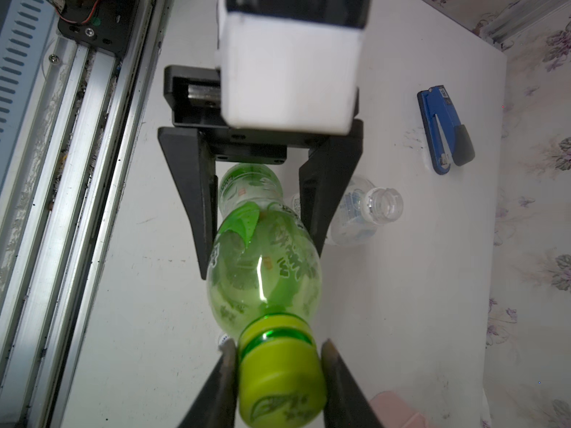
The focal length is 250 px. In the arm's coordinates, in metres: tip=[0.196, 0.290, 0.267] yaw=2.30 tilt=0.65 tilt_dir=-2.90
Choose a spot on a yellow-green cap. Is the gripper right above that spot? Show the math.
Yellow-green cap: at (281, 382)
Going straight down, the gripper lands at: (277, 356)
Offset right in the picture ≈ -0.007 m
Offset up in the picture ≈ 0.002 m
Picture right, in the arm's axes = (cos(yaw), sin(yaw)) = (cos(2.30), sin(2.30)) = (-0.666, 0.746)
Picture up, in the arm's axes = (-sin(yaw), cos(yaw)) = (-0.746, -0.666)
Move = offset right * picture right + offset up * picture up = -0.007 * (-0.666, 0.746) + 0.002 * (-0.746, -0.666) = (0.003, -0.007) m
New position = tip + move = (0.196, 0.290) + (0.003, -0.007) = (0.199, 0.283) m
Length of the move = sqrt(0.003^2 + (-0.007)^2) = 0.008 m
Lined up (within 0.02 m)? 0.008 < 0.02, so yes
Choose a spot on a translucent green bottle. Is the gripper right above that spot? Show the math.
Translucent green bottle: at (264, 264)
Going straight down, the gripper lands at: (277, 356)
Offset right in the picture ≈ -0.005 m
Offset up in the picture ≈ 0.032 m
Picture right, in the arm's axes = (cos(yaw), sin(yaw)) = (cos(2.30), sin(2.30)) = (-0.666, 0.746)
Picture up, in the arm's axes = (-sin(yaw), cos(yaw)) = (-0.746, -0.666)
Move = offset right * picture right + offset up * picture up = -0.005 * (-0.666, 0.746) + 0.032 * (-0.746, -0.666) = (-0.021, -0.025) m
New position = tip + move = (0.196, 0.290) + (-0.021, -0.025) = (0.175, 0.265) m
Length of the move = sqrt((-0.021)^2 + (-0.025)^2) = 0.033 m
Lined up (within 0.02 m)? 0.033 >= 0.02, so no
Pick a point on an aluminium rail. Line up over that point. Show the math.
Aluminium rail: at (47, 211)
Going straight down, the gripper lands at: (277, 356)
Offset right in the picture ≈ -0.195 m
Offset up in the picture ≈ 0.073 m
Picture right, in the arm's axes = (cos(yaw), sin(yaw)) = (cos(2.30), sin(2.30)) = (-0.666, 0.746)
Picture up, in the arm's axes = (-sin(yaw), cos(yaw)) = (-0.746, -0.666)
Move = offset right * picture right + offset up * picture up = -0.195 * (-0.666, 0.746) + 0.073 * (-0.746, -0.666) = (0.075, -0.194) m
New position = tip + move = (0.196, 0.290) + (0.075, -0.194) = (0.271, 0.096) m
Length of the move = sqrt(0.075^2 + (-0.194)^2) = 0.208 m
Lined up before moving (within 0.02 m)? 0.208 >= 0.02, so no
